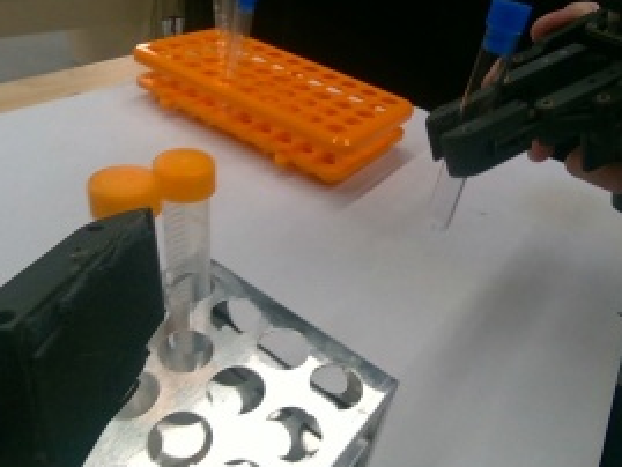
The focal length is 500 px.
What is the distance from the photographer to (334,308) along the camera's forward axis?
0.306 meters

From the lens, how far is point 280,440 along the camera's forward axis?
156 mm

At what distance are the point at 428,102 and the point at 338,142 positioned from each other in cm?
84.3

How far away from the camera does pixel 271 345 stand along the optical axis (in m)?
0.184

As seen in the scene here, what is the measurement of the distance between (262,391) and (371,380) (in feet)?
0.126

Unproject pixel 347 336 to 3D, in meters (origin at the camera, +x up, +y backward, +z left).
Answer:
(-0.059, -0.290, -0.022)

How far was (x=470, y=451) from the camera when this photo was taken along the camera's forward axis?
241mm

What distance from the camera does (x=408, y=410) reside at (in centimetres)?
25.6

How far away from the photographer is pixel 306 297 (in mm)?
311

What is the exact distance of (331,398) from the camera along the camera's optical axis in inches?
6.69

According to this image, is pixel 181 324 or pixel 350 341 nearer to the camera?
pixel 181 324

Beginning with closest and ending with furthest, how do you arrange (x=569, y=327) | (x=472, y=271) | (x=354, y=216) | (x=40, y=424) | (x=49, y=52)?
(x=40, y=424) < (x=569, y=327) < (x=472, y=271) < (x=354, y=216) < (x=49, y=52)

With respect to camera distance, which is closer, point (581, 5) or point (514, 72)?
point (514, 72)

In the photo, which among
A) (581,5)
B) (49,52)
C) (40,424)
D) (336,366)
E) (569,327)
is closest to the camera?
(40,424)

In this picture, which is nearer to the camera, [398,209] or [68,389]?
[68,389]

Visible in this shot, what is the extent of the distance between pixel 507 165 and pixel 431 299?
0.226 meters

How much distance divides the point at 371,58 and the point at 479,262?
972mm

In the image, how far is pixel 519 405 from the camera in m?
0.264

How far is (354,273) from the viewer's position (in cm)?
33.3

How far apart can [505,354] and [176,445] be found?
0.208m

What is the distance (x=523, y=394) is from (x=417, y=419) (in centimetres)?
6.6

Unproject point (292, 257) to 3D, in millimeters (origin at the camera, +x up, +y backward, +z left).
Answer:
(-16, -338, 12)

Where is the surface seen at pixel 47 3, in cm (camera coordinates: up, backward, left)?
(69.7, -154.2, 79.5)
